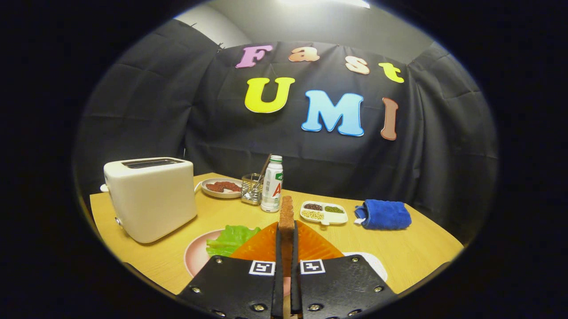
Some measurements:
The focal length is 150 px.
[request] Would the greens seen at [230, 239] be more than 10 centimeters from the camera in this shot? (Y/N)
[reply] Y
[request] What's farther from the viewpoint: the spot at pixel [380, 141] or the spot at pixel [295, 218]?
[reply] the spot at pixel [380, 141]
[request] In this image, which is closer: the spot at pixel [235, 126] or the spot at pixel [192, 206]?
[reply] the spot at pixel [192, 206]
